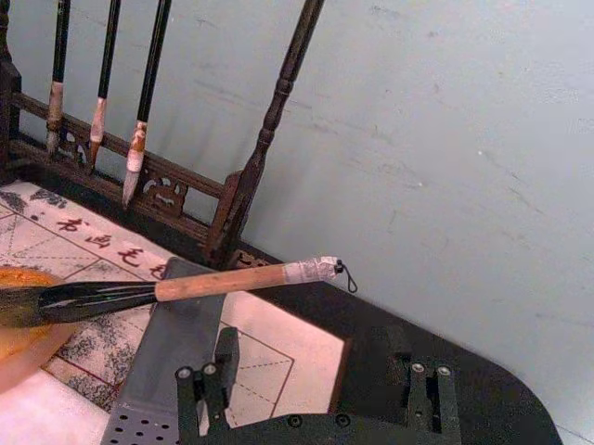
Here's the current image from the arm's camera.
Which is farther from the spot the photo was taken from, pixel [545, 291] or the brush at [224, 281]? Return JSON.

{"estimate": "pixel [545, 291]"}

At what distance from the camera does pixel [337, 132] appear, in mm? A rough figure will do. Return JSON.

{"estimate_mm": 390}

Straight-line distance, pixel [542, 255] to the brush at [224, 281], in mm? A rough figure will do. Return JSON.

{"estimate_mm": 338}

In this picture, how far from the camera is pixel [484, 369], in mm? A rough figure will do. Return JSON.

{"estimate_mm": 406}

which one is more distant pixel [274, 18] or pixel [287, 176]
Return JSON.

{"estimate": "pixel [287, 176]"}

